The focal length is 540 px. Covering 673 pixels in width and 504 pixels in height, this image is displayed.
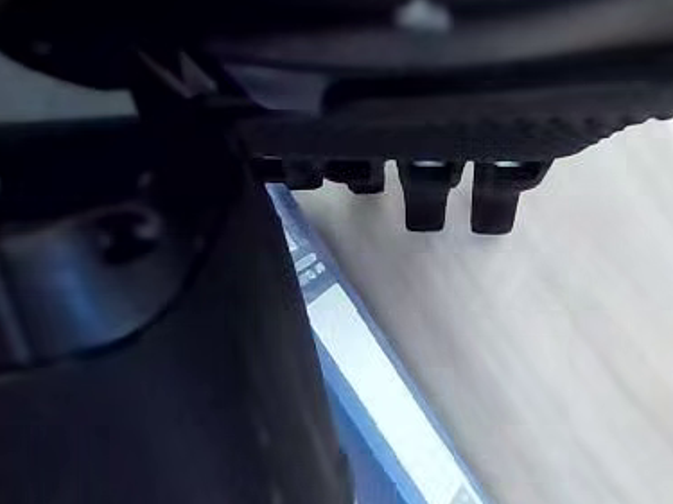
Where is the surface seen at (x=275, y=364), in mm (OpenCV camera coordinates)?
(-7, 14, 64)

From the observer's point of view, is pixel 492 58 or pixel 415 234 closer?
pixel 492 58

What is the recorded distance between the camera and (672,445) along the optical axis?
0.171 metres

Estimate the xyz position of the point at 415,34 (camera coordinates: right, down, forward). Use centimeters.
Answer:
(0.7, -2.0, 5.0)

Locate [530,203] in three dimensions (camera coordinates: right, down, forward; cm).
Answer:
(6.2, -1.5, 17.4)

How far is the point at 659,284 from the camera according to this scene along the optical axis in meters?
0.163

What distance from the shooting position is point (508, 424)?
189 millimetres

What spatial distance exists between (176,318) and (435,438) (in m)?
0.138

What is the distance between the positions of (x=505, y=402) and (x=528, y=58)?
0.519 feet

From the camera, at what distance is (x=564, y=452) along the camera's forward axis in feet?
0.605

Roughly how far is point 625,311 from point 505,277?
0.126ft

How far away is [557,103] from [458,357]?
0.467 ft

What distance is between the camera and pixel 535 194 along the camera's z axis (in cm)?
17.3

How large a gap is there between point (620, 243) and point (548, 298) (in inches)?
1.09

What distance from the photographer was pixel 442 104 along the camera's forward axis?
62 millimetres

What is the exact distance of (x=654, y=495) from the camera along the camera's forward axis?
6.95 inches

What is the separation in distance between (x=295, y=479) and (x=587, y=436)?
0.501 feet

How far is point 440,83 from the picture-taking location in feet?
0.185

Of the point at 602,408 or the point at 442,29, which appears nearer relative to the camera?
the point at 442,29

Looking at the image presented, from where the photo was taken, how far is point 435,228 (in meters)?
0.176
